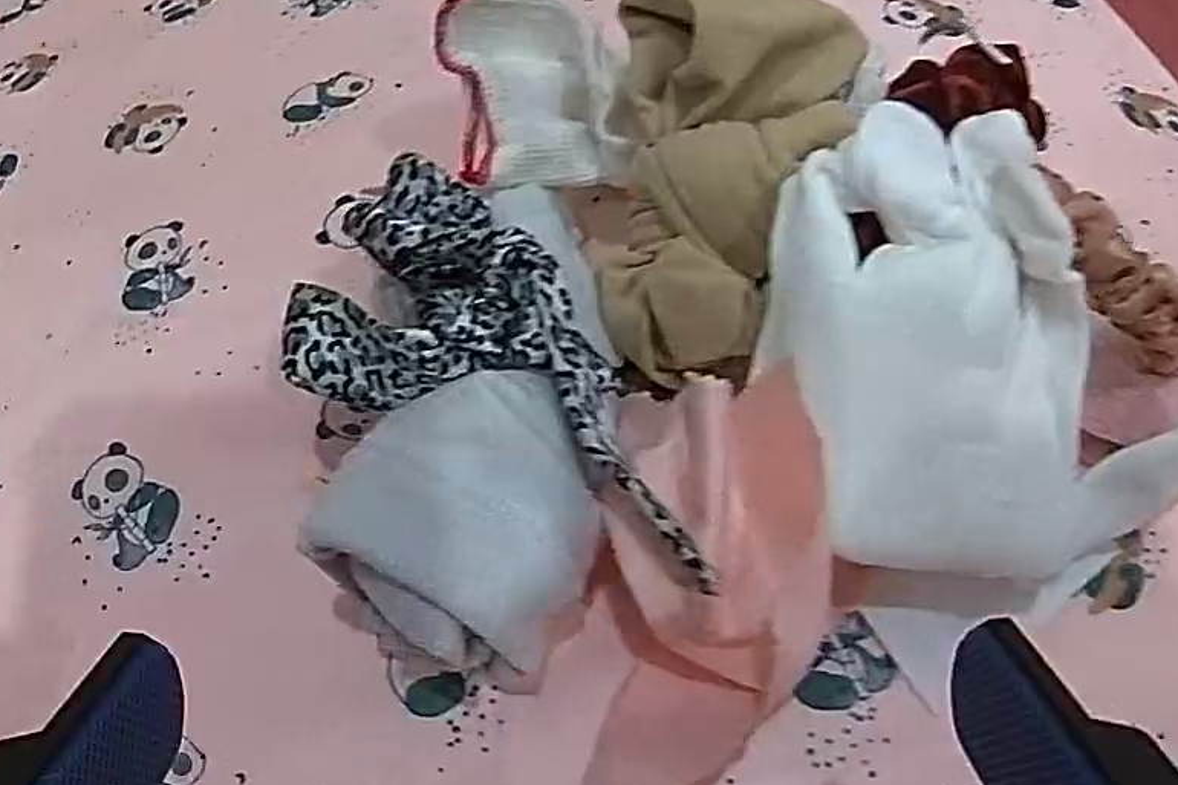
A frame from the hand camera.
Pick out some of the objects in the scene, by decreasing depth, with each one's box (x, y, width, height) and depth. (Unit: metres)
- leopard print scrunchie: [280, 153, 438, 439], 0.200 m
- white cloth: [300, 187, 306, 486], 0.171 m

